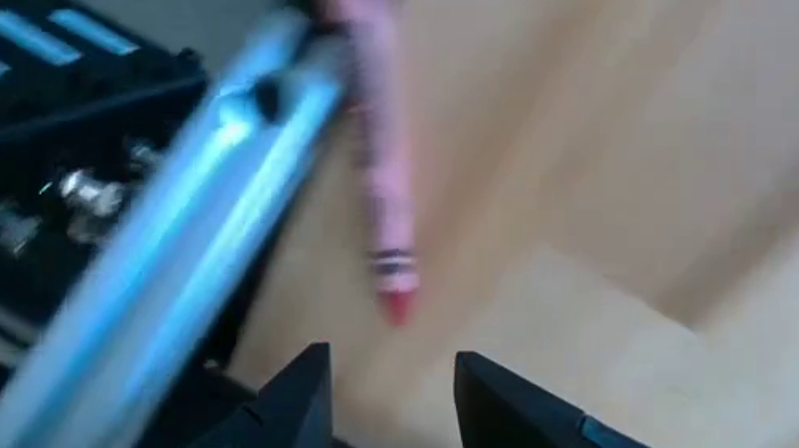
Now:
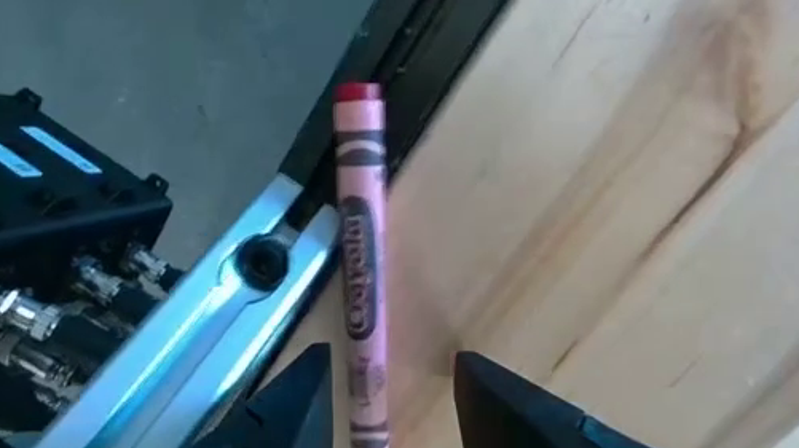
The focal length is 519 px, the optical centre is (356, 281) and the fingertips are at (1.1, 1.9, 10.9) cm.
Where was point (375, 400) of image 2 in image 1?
[395, 227]
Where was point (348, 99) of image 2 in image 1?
out of view
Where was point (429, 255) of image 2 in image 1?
[435, 78]
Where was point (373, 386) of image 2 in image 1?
[392, 213]
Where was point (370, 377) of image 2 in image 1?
[387, 203]
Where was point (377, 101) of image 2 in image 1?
out of view
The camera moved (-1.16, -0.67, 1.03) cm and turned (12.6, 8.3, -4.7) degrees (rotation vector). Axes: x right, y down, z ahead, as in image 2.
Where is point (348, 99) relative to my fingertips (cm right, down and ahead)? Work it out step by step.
In image 1: out of view, so can't triangulate
Estimated depth: about 8.9 cm
Right of the camera = (x - centre x) * depth / focal length = (348 - 356) * 8.9 / 519 = -0.1 cm
Down from the camera = (y - centre y) * depth / focal length = (99 - 281) * 8.9 / 519 = -3.1 cm
Offset = (right, down, depth) - fingertips = (-0.1, -3.1, 8.9) - (1.1, 1.9, 10.9) = (-1.2, -5.0, -2.0) cm
Between the fingers? no
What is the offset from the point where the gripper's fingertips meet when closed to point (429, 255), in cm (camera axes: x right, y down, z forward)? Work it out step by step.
In image 1: (435, 78)
Lens distortion: small
With the camera's turn undone = (435, 78) rotated by (-12.6, -8.3, 4.7) degrees = (367, 206)
Disparity in x = 367 - 429 = -62 px
Pixels from centre = 367 - 356 = 11 px
Depth = (focal length * move right - pixels from centre * move ahead) / disparity = (519 * (-1.16) - 11 * 1.03) / (-62) = (-602.04 - 11.33) / (-62) = -613.37 / (-62) = 9.9 cm
Right of the camera = (x - centre x) * depth / focal length = (429 - 356) * 9.9 / 519 = 1.4 cm
Down from the camera = (y - centre y) * depth / focal length = (255 - 281) * 9.9 / 519 = -0.5 cm
Offset = (right, down, depth) - fingertips = (1.4, -0.5, 9.9) - (1.1, 1.9, 10.9) = (0.3, -2.4, -1.0) cm
Between the fingers? no
